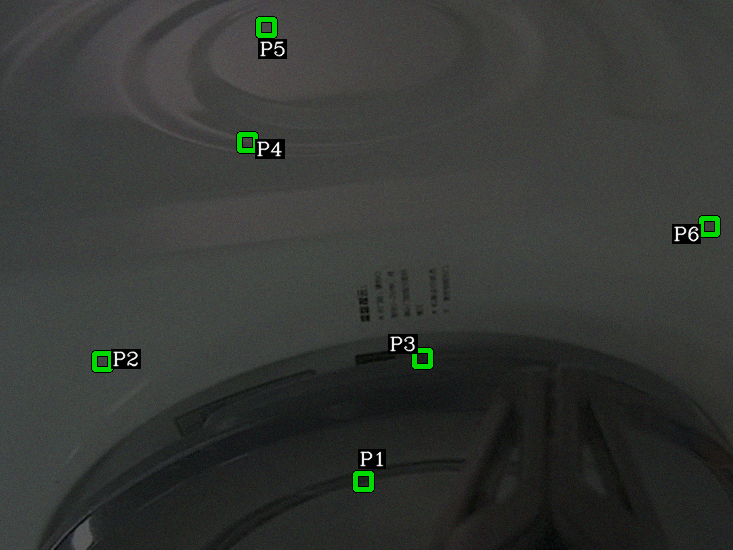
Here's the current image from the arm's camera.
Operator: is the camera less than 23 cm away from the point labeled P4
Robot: no
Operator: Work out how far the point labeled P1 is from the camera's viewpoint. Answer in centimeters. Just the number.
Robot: 45.2
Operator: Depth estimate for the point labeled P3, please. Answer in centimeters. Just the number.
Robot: 40.9
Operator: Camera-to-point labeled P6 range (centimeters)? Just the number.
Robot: 40.2
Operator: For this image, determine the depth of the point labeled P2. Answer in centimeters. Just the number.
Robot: 42.9
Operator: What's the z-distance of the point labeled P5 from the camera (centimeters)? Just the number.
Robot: 57.9
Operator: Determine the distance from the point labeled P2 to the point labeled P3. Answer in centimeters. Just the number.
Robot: 15.3
